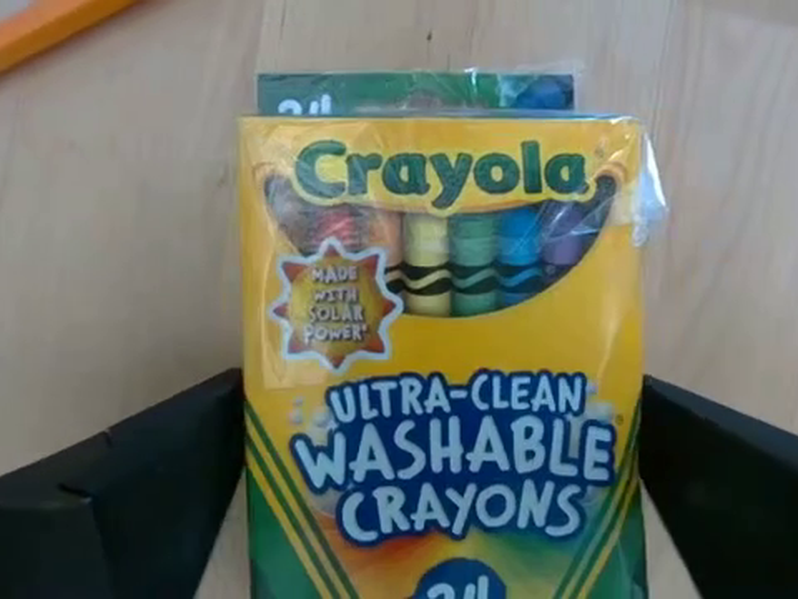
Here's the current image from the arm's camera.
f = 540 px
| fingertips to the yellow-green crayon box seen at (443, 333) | 2.8 cm |
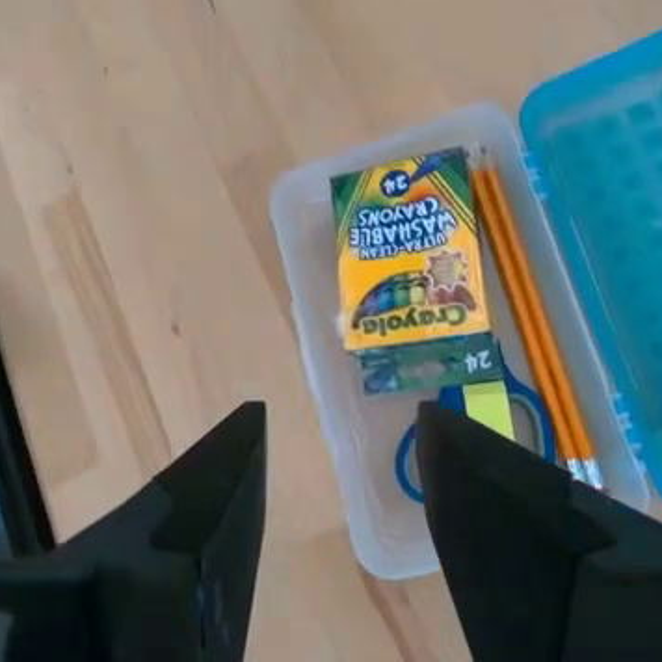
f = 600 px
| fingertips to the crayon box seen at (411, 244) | 20.8 cm |
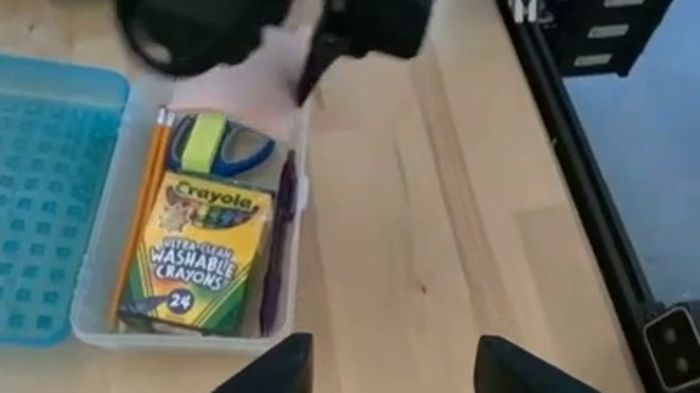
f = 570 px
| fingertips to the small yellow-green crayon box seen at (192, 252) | 26.3 cm |
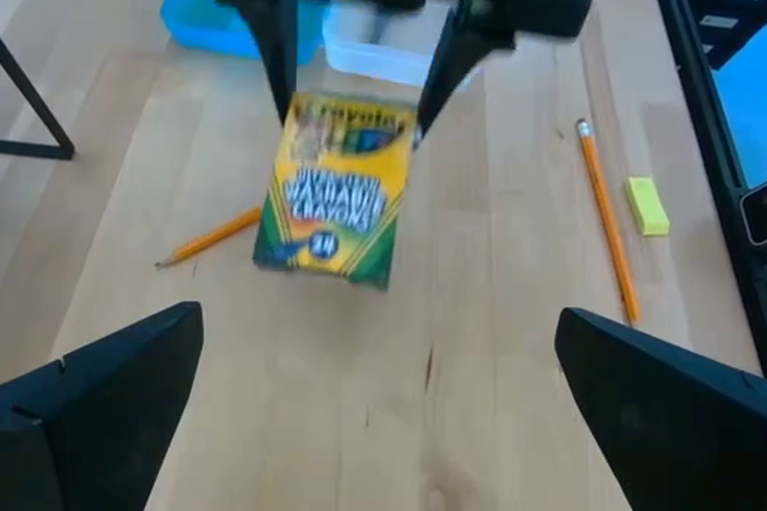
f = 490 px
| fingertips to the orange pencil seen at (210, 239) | 25.2 cm |
